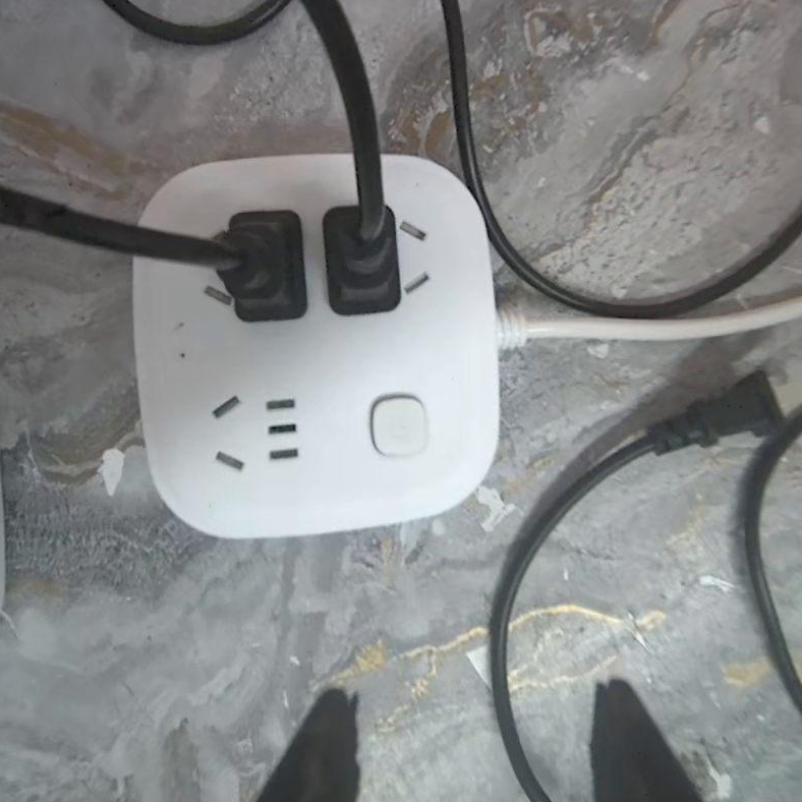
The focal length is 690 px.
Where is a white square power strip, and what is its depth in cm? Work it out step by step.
Position in the image: (320, 424)
Endpoints: (136, 353), (494, 335)
Span in the image = √((494 − 136)² + (353 − 335)²) = 358 px
Actual span ≈ 9.5 cm
Depth = focal length × actual span / span in the image = 690 × 9.5 / 358 = 18.3 cm
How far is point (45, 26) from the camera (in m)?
0.204
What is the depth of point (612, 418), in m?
0.230
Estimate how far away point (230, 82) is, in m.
0.212
